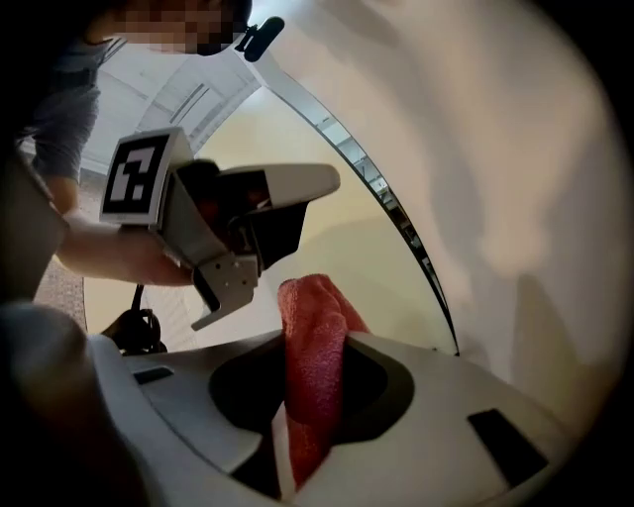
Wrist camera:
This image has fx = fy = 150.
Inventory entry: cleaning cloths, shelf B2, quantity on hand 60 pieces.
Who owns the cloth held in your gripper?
I can't tell from the photo who owns the cloth.
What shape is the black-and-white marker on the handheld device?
The marker is square.
distance from the spot at pixel [336, 244] to the red cloth near [308, 302]? Give it in centimeters.
Approx. 35.3 centimetres
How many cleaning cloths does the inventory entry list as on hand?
The entry lists 60 pieces on hand.
How far into the scene is the spot at pixel [373, 303], counting from the camera? Give it in centimeters.
Approx. 39.6 centimetres
The red cloth near [308, 302] — depth? Give it in centimeters.
Approx. 9.6 centimetres
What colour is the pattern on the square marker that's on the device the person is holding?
Black and white.
please estimate depth for the spot at pixel [312, 299]
Give it in centimeters.
Approx. 9.7 centimetres
